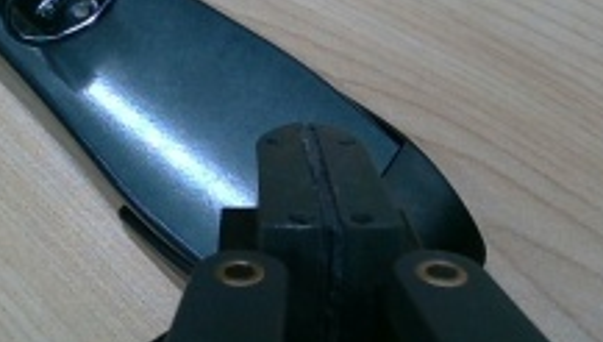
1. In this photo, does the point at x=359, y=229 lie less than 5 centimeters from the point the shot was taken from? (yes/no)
No.
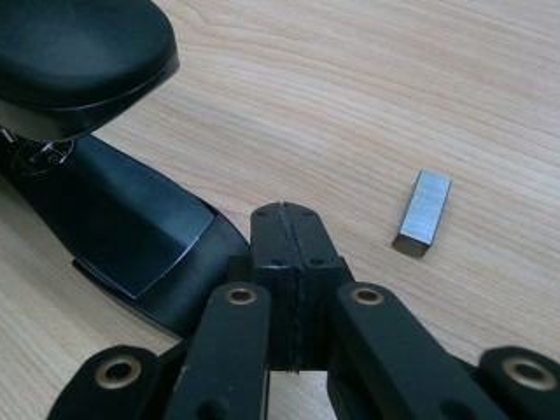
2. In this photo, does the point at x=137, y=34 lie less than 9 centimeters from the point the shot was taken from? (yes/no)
Yes.
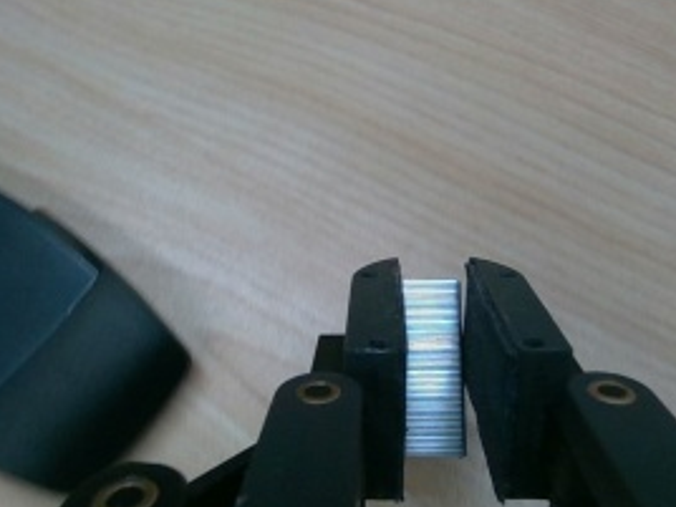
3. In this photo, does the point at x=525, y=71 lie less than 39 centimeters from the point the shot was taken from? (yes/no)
Yes.
